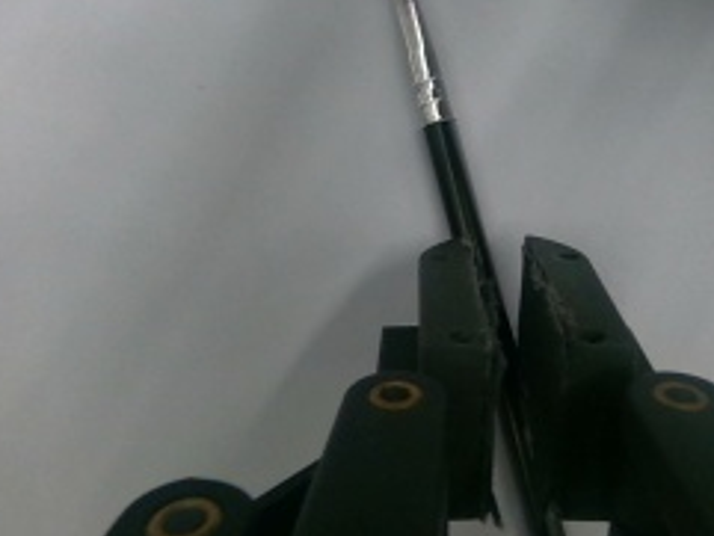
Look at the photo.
distance from the thin black brush at x=436, y=119 to pixel x=102, y=22: 65 mm
Distance (pixel x=383, y=54, pixel x=140, y=232): 55 mm
the thin black brush at x=436, y=119 z distance from camera: 116 mm
